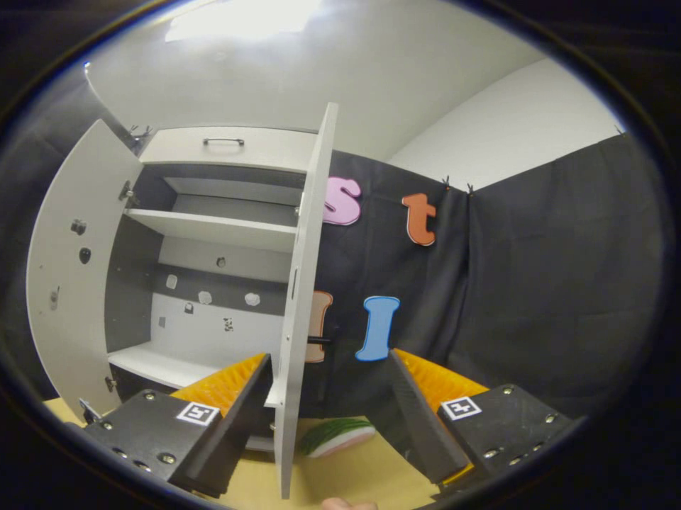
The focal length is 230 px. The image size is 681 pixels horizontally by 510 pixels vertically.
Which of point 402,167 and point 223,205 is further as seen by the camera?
point 402,167

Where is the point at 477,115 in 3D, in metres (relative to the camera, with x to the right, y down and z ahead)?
(0.929, -1.057, 1.032)

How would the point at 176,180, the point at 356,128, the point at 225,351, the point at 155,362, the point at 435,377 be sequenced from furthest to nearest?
1. the point at 356,128
2. the point at 225,351
3. the point at 176,180
4. the point at 155,362
5. the point at 435,377

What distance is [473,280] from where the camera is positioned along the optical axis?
0.89 m

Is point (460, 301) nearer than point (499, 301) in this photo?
No

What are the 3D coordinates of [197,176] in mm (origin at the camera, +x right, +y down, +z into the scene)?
(-388, -249, 501)

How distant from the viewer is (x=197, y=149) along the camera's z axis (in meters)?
0.44

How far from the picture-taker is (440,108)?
1.28 m

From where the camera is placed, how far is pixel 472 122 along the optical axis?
108.2 cm

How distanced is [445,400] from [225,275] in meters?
0.77

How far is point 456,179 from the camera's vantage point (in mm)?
1194

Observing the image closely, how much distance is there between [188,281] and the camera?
66.1 cm

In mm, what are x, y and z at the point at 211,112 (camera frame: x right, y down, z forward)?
(-1065, -1399, 1331)

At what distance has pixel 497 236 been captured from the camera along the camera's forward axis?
2.697ft

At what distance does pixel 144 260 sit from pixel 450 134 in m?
1.90

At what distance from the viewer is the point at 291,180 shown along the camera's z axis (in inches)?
20.98

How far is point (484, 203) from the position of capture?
0.91 meters

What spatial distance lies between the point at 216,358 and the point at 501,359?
1.07m

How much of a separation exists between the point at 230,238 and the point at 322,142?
1.516ft

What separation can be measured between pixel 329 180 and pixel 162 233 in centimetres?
67.9

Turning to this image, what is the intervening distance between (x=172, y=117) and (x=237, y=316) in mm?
2105

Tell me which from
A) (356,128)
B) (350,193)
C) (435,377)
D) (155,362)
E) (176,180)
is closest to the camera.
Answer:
(435,377)

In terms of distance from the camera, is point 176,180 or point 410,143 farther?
point 410,143
